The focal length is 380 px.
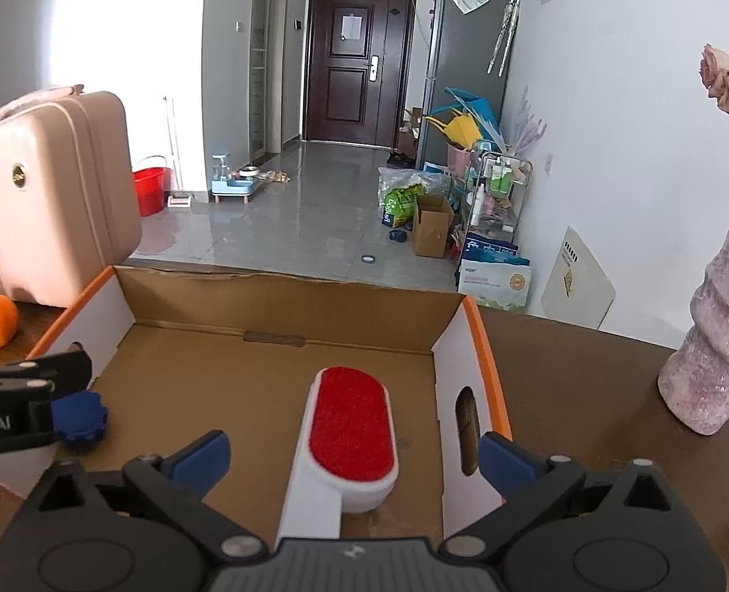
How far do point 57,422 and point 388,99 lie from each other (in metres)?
4.476

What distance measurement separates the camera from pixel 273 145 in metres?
3.619

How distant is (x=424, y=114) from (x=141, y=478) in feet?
9.208

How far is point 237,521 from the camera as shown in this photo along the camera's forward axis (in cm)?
20.1

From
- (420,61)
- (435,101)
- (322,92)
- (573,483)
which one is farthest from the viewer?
(322,92)

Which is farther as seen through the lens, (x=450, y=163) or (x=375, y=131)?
(x=375, y=131)

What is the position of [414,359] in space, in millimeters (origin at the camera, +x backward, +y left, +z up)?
(-335, -45, -56)

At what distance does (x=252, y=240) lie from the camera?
7.222 ft

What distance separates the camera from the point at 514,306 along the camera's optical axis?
1496 mm

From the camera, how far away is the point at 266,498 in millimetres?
218

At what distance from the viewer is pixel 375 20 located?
3.445 meters

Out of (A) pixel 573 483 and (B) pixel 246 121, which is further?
(B) pixel 246 121

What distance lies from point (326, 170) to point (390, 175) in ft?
3.534

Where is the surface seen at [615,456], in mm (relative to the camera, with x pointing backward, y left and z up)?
(-258, -221, -132)

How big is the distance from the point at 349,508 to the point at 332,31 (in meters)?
4.642

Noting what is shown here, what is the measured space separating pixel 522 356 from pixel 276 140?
3.766 m

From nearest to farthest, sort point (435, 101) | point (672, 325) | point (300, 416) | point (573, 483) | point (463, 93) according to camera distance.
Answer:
point (573, 483) → point (300, 416) → point (672, 325) → point (463, 93) → point (435, 101)

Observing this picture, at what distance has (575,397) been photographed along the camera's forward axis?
314mm

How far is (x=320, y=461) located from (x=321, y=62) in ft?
15.097

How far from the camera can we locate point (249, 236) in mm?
2243

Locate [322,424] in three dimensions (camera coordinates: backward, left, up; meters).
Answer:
(-0.203, 0.023, -0.071)

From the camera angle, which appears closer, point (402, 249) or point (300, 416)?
point (300, 416)

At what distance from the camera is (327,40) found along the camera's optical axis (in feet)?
11.932
